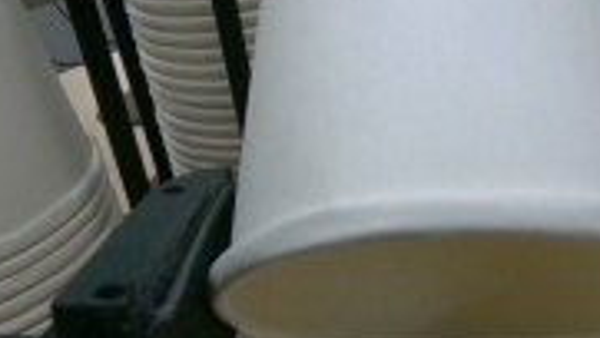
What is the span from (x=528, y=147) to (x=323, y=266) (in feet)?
0.072

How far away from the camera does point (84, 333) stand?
6.9 cm

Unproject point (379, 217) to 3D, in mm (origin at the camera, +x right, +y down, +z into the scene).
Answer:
(7, 4, 59)

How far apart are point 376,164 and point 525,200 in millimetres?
13

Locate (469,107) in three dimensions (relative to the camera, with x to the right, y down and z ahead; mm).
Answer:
(15, -5, 60)

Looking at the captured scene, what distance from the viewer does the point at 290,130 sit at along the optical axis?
0.228 ft

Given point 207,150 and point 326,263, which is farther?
point 207,150

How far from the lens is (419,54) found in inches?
2.50

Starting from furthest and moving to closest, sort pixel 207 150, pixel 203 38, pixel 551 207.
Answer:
pixel 207 150
pixel 203 38
pixel 551 207

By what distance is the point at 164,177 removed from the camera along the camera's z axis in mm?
264

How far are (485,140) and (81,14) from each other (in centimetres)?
13.4

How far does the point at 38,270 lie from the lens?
7.35 inches

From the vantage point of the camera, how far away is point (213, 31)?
0.693 feet

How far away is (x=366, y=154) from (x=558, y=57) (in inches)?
0.76

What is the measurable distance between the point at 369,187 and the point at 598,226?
19 millimetres

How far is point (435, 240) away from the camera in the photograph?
59 mm

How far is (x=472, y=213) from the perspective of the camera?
0.056m

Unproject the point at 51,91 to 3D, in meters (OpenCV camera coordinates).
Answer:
(-0.061, -0.020, 0.190)

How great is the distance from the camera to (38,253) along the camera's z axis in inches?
7.30

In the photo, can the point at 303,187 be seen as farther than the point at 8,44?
No

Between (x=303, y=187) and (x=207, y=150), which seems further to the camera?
(x=207, y=150)

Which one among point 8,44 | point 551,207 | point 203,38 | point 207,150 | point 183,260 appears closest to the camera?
point 551,207

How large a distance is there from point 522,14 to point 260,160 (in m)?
0.029
